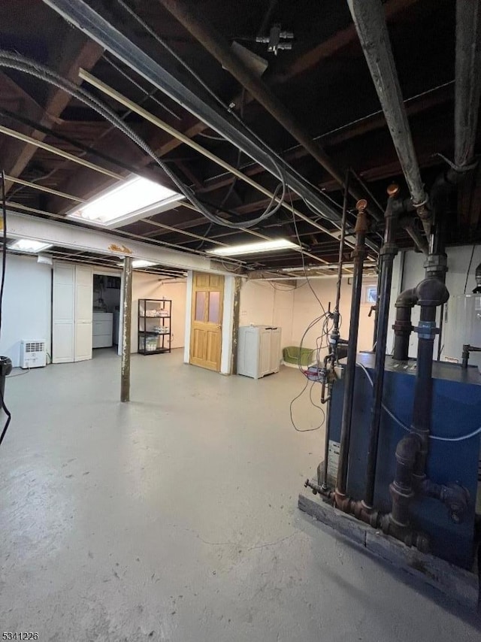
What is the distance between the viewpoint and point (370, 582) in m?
1.44

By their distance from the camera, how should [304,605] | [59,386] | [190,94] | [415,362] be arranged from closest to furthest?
1. [190,94]
2. [304,605]
3. [415,362]
4. [59,386]

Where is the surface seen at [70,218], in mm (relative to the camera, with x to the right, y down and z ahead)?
(-1654, -997, 2586)

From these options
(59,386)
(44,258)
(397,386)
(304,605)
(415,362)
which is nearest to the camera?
(304,605)

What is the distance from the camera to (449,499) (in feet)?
4.67

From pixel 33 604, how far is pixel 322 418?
3.21 meters

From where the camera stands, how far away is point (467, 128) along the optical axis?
0.95 metres

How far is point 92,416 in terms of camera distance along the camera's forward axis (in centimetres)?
337

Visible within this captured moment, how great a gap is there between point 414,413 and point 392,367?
0.34m

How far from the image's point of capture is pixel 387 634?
120 centimetres

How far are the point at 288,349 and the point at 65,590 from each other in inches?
242

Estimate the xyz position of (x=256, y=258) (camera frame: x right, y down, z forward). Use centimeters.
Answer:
(29, -109, 470)

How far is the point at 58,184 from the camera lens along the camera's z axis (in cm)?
219

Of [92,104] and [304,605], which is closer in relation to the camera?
[92,104]

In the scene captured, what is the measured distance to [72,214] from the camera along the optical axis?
8.23 feet

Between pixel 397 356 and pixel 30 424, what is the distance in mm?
3862

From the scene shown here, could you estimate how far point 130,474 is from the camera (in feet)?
7.38

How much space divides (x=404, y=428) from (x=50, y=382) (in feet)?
17.2

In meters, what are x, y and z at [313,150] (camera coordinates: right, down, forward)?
(0.35, -0.80, 1.25)

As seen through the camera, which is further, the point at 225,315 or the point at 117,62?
the point at 225,315

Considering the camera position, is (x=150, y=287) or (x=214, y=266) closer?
(x=214, y=266)

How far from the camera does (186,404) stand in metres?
3.92

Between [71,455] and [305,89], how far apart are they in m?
3.22
